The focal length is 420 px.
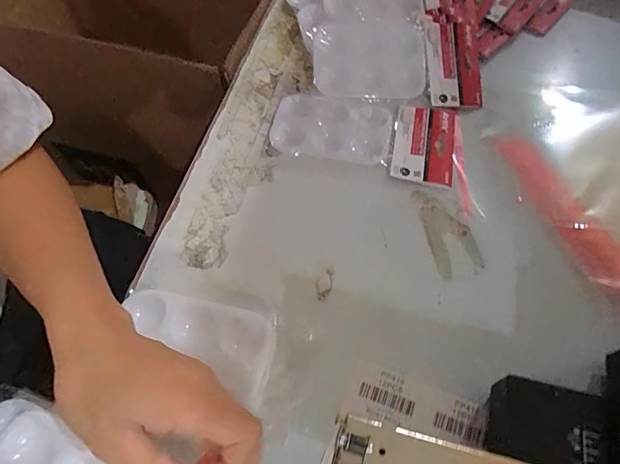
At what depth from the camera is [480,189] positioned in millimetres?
409

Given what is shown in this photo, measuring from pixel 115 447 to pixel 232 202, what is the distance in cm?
23.9

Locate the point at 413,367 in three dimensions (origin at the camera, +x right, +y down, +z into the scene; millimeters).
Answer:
(84, 109, 328)

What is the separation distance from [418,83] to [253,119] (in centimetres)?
18.7

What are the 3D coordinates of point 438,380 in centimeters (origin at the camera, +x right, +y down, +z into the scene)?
(10.2, 11.8, 32.2)

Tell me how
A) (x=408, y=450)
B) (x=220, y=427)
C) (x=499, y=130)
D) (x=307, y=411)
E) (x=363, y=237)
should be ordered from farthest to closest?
(x=499, y=130) > (x=363, y=237) > (x=307, y=411) > (x=220, y=427) > (x=408, y=450)

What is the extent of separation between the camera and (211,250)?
38.6 centimetres

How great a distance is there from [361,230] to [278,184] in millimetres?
98

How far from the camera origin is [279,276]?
0.37m

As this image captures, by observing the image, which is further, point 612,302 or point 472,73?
point 472,73

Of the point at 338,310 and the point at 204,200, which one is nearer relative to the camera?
the point at 338,310

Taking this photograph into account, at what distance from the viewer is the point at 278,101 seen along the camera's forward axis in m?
0.47

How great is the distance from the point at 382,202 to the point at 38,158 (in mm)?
283

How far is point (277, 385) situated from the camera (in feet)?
1.05

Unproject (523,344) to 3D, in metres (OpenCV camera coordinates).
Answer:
(0.176, 0.093, 0.329)

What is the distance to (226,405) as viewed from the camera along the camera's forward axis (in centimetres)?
23.2

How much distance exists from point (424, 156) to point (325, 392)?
251mm

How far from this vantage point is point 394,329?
344 mm

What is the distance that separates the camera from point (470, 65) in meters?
0.48

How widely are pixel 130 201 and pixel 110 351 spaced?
0.40 m

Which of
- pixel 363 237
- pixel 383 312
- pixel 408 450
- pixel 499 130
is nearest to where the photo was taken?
pixel 408 450

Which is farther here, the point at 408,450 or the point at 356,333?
the point at 356,333

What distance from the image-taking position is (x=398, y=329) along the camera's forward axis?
344 mm
